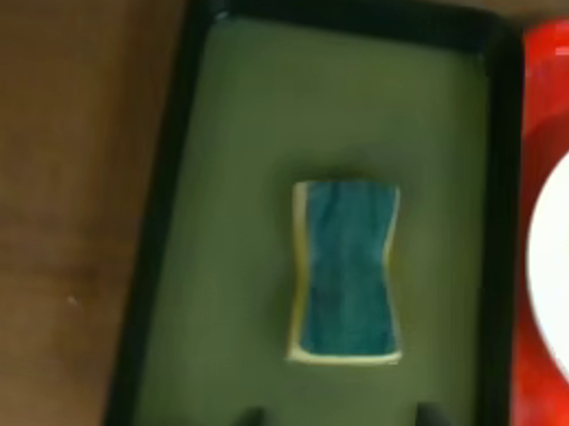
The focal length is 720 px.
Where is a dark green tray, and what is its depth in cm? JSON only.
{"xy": [244, 3], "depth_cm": 41.0}
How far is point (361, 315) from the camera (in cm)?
35.2
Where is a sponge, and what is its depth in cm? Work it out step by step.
Location: (341, 209)
Opposite edges: (344, 181), (344, 363)
Apparent size = 363 - 181 = 182 px
Physical size: about 9.2 cm
Depth = focal length * physical size / apparent size = 720 * 9.2 / 182 = 36.4 cm
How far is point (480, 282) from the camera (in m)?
0.391
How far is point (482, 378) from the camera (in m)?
0.369
